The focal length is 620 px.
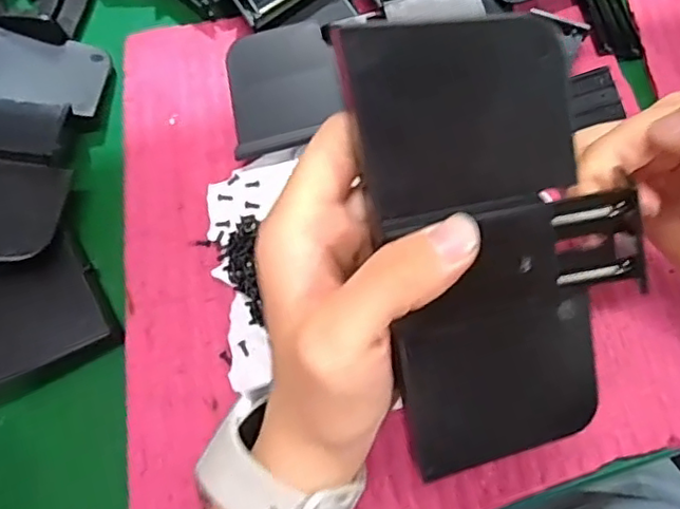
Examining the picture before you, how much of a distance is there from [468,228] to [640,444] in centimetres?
18.7

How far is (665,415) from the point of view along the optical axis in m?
0.305

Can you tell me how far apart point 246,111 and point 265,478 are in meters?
0.226

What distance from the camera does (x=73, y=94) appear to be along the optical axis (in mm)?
413

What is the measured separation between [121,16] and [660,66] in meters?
0.371

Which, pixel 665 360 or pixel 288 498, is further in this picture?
pixel 665 360

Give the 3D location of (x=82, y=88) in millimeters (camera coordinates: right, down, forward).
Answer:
(-156, -106, 416)

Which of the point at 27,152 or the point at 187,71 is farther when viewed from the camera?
the point at 187,71

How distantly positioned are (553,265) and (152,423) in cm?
22.5

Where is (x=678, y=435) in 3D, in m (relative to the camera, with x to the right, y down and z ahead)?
(0.170, 0.091, 0.300)

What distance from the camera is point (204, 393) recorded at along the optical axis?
342mm

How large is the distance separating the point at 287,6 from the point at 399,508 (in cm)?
29.3

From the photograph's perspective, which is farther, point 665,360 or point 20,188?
point 20,188

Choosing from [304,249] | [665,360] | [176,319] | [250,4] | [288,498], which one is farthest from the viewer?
[250,4]

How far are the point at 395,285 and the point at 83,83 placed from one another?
1.016ft

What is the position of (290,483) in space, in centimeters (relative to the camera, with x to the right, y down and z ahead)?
(-1.4, 7.7, 23.0)

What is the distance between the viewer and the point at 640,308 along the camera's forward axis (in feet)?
1.056

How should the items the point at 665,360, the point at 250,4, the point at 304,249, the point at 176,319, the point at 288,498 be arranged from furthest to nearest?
the point at 250,4 → the point at 176,319 → the point at 665,360 → the point at 288,498 → the point at 304,249

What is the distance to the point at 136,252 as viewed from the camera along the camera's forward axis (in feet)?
1.225

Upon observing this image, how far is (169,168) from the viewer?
391 millimetres

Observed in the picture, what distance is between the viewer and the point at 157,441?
338 millimetres

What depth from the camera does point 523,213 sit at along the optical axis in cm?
19.8

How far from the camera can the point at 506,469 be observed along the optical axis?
1.013 ft
